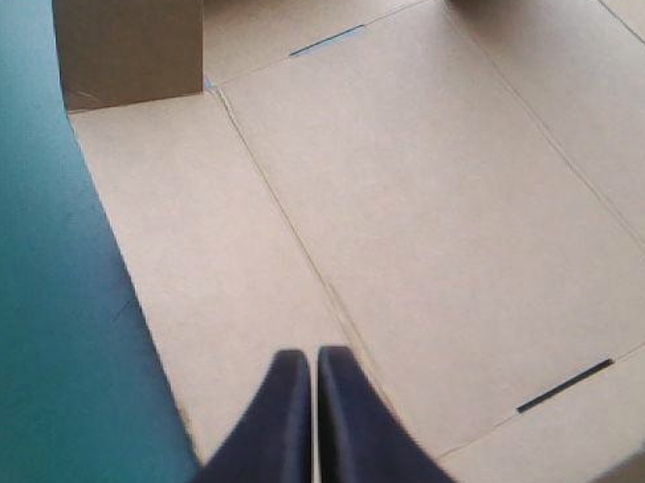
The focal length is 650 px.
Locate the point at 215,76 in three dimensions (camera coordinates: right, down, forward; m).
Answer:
(-0.071, -0.110, 0.430)

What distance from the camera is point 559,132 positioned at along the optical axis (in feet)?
1.29

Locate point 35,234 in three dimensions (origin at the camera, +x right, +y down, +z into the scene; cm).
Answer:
(-19.1, -0.4, 43.3)

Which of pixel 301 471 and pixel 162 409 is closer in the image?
pixel 301 471

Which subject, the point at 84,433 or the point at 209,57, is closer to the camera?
the point at 84,433

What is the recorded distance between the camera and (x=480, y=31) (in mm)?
439

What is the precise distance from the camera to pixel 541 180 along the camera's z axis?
1.235 ft

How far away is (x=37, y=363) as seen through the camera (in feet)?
1.22

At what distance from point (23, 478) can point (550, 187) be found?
319 mm

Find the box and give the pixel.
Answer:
(443,204)

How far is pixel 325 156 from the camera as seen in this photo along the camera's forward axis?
1.278 ft

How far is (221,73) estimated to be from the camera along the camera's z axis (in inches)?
16.94

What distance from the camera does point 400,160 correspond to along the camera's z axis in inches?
15.22

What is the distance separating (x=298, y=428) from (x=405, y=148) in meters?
0.32

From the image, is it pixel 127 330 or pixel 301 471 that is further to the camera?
pixel 127 330

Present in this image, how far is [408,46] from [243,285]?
203mm

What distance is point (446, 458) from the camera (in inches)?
11.60

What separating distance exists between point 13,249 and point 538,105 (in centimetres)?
34.5
